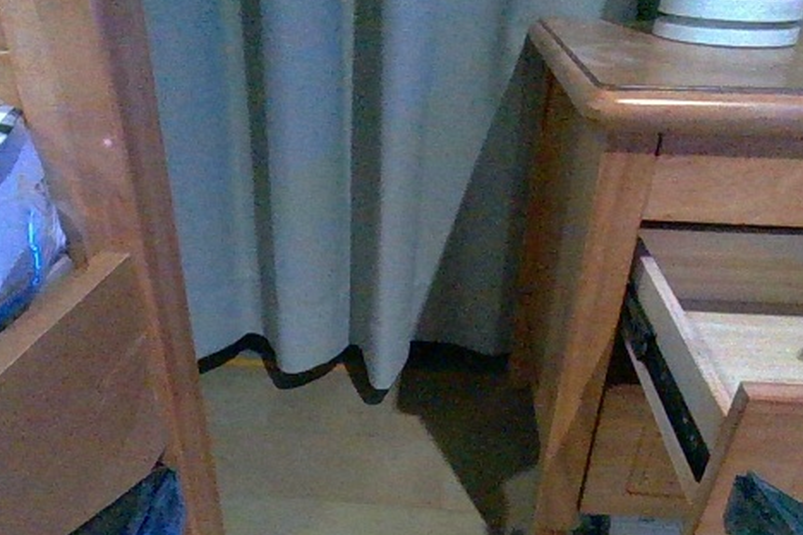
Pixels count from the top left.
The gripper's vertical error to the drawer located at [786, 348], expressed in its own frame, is 15.7cm down.
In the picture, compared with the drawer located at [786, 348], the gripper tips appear lower.
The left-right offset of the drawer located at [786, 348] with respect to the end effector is 26.0cm right.
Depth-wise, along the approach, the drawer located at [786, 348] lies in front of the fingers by 32.3cm.
